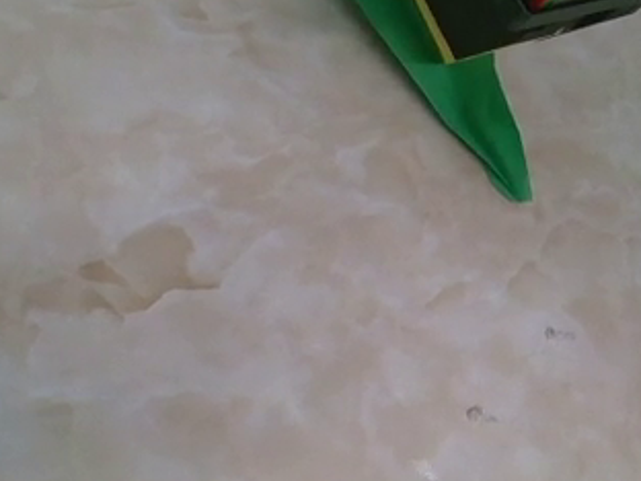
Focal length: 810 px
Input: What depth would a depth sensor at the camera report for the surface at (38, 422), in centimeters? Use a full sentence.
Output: The image puts the surface at (38, 422) at a depth of 22.7 centimetres.
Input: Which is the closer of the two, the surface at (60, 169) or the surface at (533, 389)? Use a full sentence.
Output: Of the surface at (60, 169) and the surface at (533, 389), nearest the camera position is the surface at (60, 169).
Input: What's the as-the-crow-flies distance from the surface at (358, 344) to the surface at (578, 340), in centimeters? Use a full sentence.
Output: Going straight from the surface at (358, 344) to the surface at (578, 340) covers 9.7 centimetres.
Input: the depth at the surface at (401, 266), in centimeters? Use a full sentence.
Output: Along the camera's viewing axis, the surface at (401, 266) is 30.4 centimetres out.
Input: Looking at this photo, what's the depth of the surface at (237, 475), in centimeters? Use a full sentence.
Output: The range from the camera to the surface at (237, 475) is 24.5 centimetres.
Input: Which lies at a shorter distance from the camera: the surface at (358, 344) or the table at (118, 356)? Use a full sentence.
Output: Weighing the surface at (358, 344) against the table at (118, 356) for camera distance, the nearer is the table at (118, 356).
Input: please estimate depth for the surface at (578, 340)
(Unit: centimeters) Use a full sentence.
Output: From the viewpoint of this photo, the surface at (578, 340) is 32.4 centimetres away.
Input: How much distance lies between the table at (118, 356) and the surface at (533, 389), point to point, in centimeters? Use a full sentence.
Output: The straight-line distance between the table at (118, 356) and the surface at (533, 389) is 15.5 centimetres.
